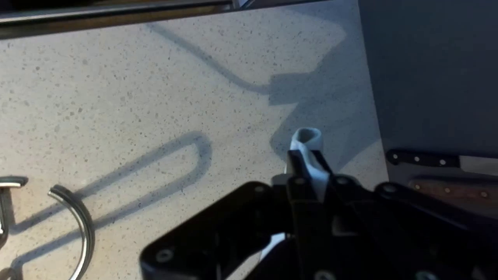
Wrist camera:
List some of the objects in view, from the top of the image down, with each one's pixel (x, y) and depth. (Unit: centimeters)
1. black handled knife: [473, 164]; 37.1 cm
2. brown wooden handled knife: [479, 197]; 37.5 cm

